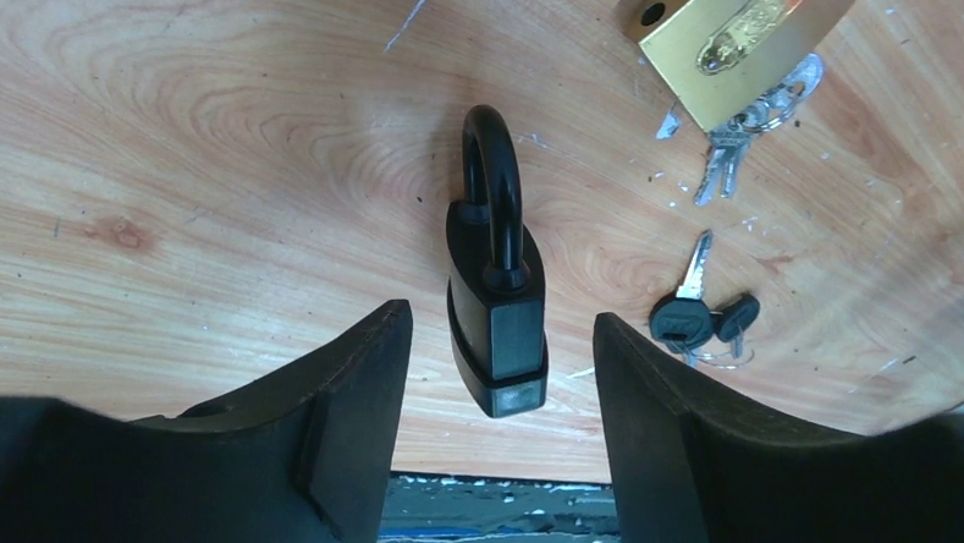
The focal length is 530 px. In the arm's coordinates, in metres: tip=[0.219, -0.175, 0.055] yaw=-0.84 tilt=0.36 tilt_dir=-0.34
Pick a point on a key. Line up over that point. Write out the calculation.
Key: at (739, 313)
Where the gripper would land: (500, 320)
Offset right in the image ≈ 0.136 m
Offset up in the image ≈ -0.079 m
Image right, in the arm's axes = (cos(yaw), sin(yaw)) = (cos(-0.84), sin(-0.84)) = (0.667, -0.745)
Image up, in the arm's axes = (-sin(yaw), cos(yaw)) = (0.745, 0.667)
Move = offset right * image right + offset up * image up = 0.136 * (0.667, -0.745) + (-0.079) * (0.745, 0.667) = (0.032, -0.154) m
New position = tip + move = (0.219, -0.175) + (0.032, -0.154) = (0.251, -0.329) m
Length of the move = sqrt(0.032^2 + (-0.154)^2) = 0.157 m
Lined up before the move (within 0.02 m)? 0.157 >= 0.02, so no
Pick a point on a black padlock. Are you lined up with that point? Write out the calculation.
Black padlock: at (495, 291)
Where the gripper would land: (500, 320)
Offset right in the image ≈ -0.001 m
Offset up in the image ≈ 0.013 m
Image right, in the arm's axes = (cos(yaw), sin(yaw)) = (cos(-0.84), sin(-0.84)) = (0.667, -0.745)
Image up, in the arm's axes = (-sin(yaw), cos(yaw)) = (0.745, 0.667)
Move = offset right * image right + offset up * image up = -0.001 * (0.667, -0.745) + 0.013 * (0.745, 0.667) = (0.009, 0.009) m
New position = tip + move = (0.219, -0.175) + (0.009, 0.009) = (0.228, -0.166) m
Length of the move = sqrt(0.009^2 + 0.009^2) = 0.013 m
Lined up (within 0.02 m)? 0.013 < 0.02, so yes
